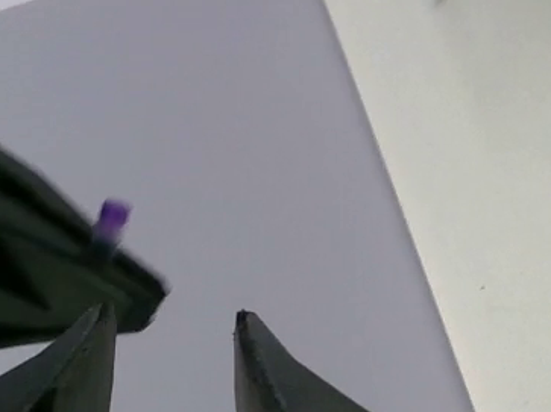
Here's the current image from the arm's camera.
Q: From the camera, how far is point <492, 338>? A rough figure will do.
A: The depth is 0.54 m.
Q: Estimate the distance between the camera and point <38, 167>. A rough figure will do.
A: That's 0.73 m.
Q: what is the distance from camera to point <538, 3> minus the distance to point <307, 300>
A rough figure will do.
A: Depth difference is -0.34 m.
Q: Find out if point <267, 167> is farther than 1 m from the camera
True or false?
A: False.
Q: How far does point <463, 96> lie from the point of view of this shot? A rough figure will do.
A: Depth: 0.47 m.
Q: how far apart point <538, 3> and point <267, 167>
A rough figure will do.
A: The distance is about 0.42 m.
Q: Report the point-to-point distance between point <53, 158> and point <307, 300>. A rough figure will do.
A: Straight line: 0.36 m.
